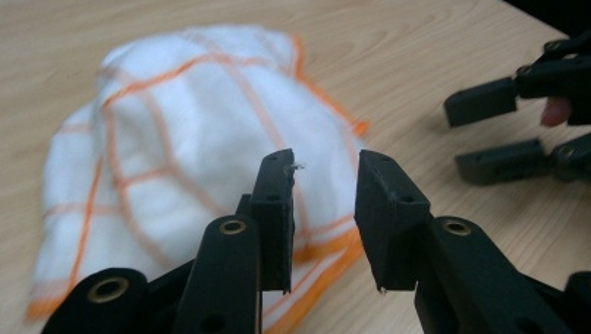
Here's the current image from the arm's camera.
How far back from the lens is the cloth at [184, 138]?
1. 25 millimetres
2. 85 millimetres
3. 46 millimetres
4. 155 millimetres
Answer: 4.
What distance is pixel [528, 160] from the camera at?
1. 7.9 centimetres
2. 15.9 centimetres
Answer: 2.
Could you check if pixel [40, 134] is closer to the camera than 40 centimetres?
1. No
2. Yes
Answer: 2.
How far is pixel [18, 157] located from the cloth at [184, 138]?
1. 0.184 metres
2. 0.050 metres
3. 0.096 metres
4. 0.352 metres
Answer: 3.
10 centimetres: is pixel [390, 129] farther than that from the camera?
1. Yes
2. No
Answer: 1.
